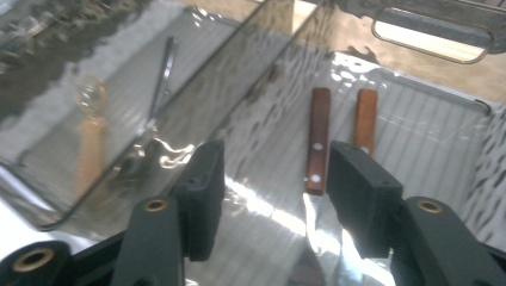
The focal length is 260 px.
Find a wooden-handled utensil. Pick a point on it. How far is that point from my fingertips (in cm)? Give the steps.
Where the fingertips would meet: pixel (273, 158), depth ~ 11.2 cm
Wooden-handled utensil: pixel (90, 153), depth ~ 22.0 cm
Forward = object depth - fingertip depth = 22.0 - 11.2 = 10.8 cm
Right of the fingertips ~ -14.8 cm
Down from the fingertips ~ 0.2 cm
Straight-line distance = sqrt(forward**2 + right**2 + down**2) = sqrt(10.8**2 + (-14.8)**2 + 0.2**2) = 18.3 cm
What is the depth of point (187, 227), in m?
0.07
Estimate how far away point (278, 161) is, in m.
0.21
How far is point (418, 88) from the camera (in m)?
0.24
